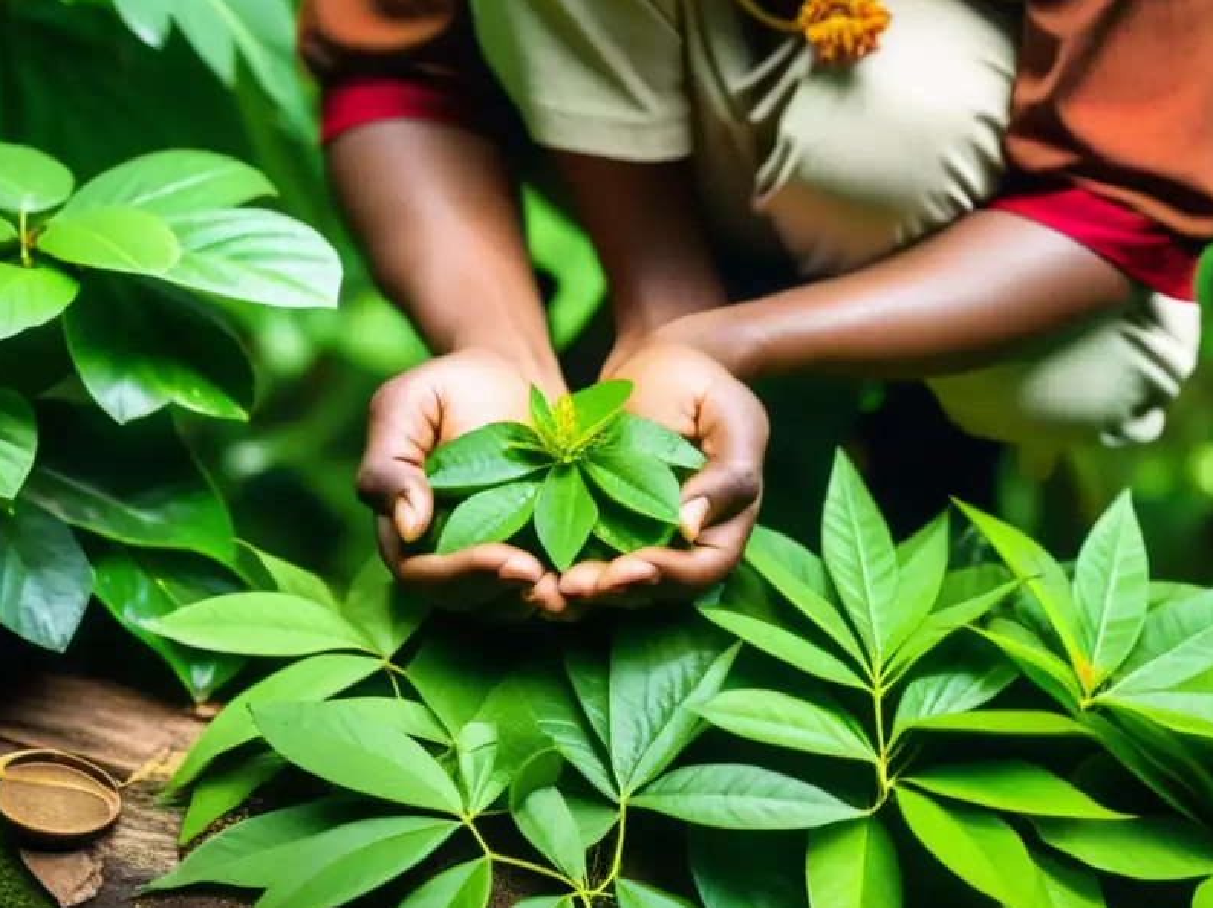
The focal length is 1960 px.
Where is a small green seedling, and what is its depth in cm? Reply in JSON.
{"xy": [563, 477], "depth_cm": 114.5}
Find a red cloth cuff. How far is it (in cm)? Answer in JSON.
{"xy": [1114, 237], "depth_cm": 121.9}
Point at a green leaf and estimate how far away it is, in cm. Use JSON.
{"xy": [742, 798], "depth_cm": 107.2}
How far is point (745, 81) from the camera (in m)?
1.321
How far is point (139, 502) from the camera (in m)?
1.260
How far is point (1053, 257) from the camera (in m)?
1.226
